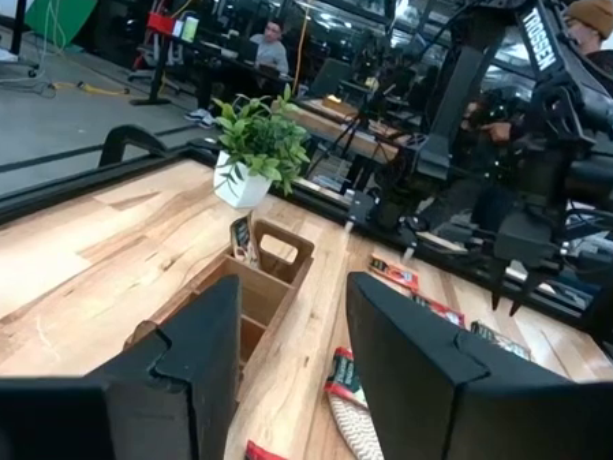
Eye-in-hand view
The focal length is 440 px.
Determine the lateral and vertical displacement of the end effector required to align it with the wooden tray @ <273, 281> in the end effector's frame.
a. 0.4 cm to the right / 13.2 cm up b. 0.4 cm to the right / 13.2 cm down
b
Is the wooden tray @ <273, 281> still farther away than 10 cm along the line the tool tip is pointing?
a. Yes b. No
a
